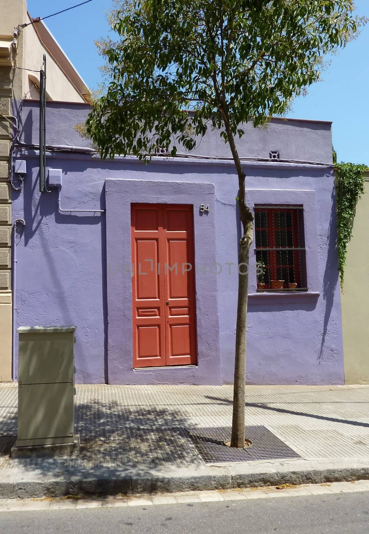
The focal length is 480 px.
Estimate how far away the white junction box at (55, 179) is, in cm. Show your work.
Opposite edges: (54, 168), (54, 187)
Physical size ≈ 30.8 cm
Size in the image = 187 - 168 = 19 px
Distance = focal length · physical size / size in the image = 480 · 30.8 / 19 = 778.1 cm
